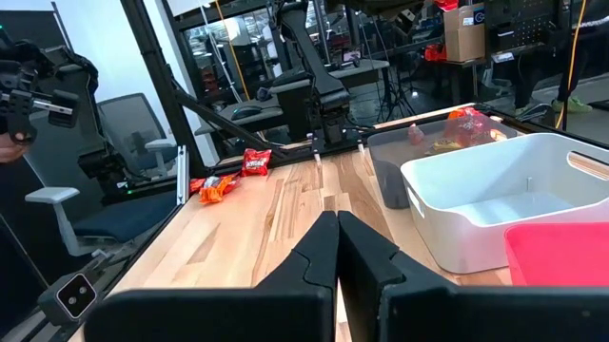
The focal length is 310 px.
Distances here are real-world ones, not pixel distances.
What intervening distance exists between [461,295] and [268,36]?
2.661 metres

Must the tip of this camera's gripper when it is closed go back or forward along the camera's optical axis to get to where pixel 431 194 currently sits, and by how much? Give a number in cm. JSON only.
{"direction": "forward", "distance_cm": 30.8}

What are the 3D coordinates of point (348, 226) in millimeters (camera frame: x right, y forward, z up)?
(11, 91, -16)

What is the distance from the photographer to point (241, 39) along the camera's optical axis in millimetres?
3351

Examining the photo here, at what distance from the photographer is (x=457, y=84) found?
2.515 meters

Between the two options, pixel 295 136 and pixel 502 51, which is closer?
pixel 295 136

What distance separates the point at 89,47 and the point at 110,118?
2.064 ft

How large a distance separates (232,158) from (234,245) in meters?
0.459

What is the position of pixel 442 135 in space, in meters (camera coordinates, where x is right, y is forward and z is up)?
(0.243, 0.567, 0.067)

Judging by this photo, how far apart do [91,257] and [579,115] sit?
399.6cm

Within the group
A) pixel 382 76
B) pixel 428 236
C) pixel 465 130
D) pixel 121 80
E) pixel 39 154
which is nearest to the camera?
pixel 428 236

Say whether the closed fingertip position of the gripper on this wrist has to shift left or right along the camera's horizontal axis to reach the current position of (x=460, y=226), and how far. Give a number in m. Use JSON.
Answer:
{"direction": "right", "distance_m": 0.128}

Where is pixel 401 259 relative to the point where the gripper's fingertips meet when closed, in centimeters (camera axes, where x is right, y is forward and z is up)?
(1.0, -4.0, -0.1)

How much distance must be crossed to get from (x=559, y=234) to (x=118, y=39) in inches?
141.01

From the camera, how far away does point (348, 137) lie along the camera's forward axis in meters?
0.774

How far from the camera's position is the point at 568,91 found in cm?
240.0

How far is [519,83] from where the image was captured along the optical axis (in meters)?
2.812

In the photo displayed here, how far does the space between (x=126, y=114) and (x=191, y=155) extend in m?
2.756

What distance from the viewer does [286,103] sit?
1176 mm

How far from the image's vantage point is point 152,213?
1592 mm

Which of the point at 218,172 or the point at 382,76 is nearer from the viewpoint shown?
the point at 218,172

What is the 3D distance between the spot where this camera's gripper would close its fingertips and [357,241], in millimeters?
28

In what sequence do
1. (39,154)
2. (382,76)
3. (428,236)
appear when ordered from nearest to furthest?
1. (428,236)
2. (382,76)
3. (39,154)

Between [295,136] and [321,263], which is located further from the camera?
[295,136]

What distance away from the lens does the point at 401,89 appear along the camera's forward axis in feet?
11.650

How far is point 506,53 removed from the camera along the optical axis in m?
2.094

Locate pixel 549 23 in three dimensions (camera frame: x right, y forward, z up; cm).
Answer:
(154.5, 198.4, 96.1)
